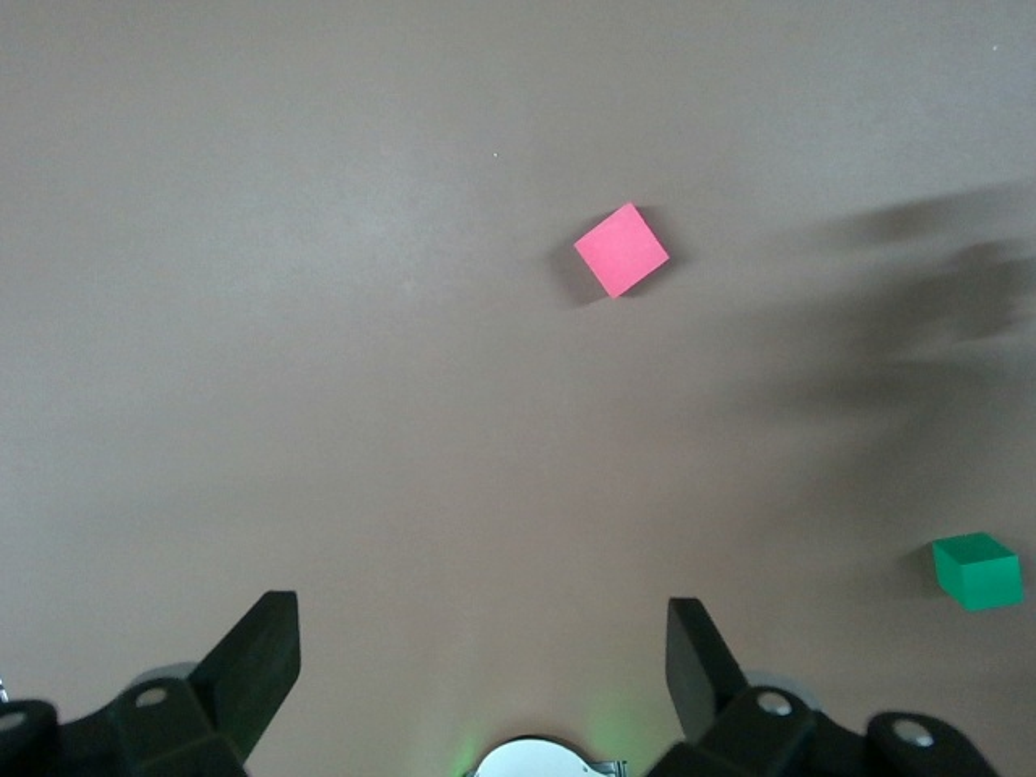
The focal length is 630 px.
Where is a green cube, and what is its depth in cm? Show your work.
Pixel: (976, 572)
Edges: (972, 535), (983, 608)
Span in pixels = sqrt((983 - 972)^2 + (608 - 535)^2) = 74 px
Real span ≈ 6.8 cm
Depth = focal length * real span / span in pixels = 630 * 6.8 / 74 = 57.9 cm
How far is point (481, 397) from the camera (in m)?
0.637
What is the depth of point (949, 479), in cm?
61.0
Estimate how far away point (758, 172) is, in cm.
56.6
